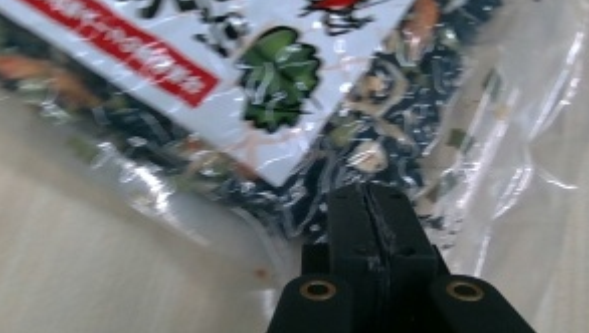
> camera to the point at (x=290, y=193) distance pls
13.0 cm
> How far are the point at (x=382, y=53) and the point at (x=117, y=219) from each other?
10.0 cm
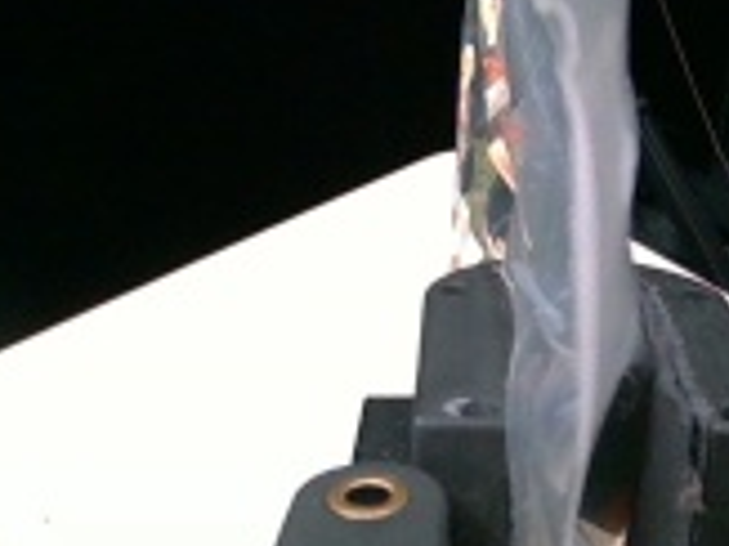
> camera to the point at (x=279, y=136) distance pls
110.3 cm
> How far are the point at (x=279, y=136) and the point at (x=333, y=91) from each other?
8.0 cm
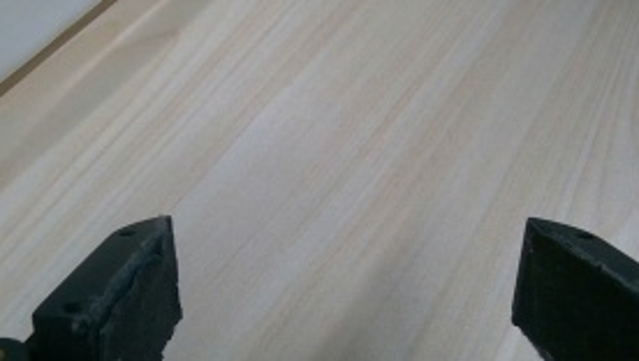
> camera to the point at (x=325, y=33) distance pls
20.1 cm
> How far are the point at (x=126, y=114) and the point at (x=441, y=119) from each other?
11.1 cm
